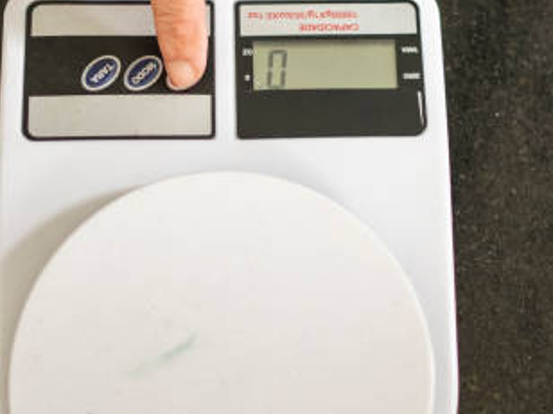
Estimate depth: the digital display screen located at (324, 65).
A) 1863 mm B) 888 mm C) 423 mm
C) 423 mm
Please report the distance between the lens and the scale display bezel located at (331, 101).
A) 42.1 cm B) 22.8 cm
A) 42.1 cm
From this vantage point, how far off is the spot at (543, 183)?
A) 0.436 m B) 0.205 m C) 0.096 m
A) 0.436 m
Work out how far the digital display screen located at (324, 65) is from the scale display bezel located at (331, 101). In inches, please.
0.5 in.
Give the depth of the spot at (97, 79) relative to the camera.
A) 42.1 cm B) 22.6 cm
A) 42.1 cm
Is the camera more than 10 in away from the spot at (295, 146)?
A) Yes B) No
A) Yes
